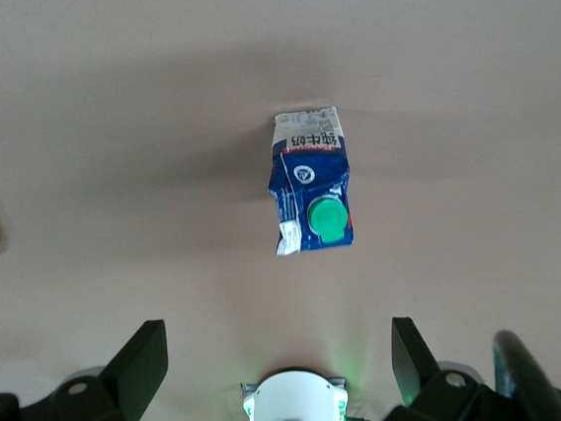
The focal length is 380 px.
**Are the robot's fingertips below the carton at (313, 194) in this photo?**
yes

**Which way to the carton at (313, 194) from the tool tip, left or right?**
right

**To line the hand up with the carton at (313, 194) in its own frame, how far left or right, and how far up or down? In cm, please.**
right by 1.9cm / up by 3.6cm

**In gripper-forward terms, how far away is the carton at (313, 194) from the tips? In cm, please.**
roughly 14.9cm

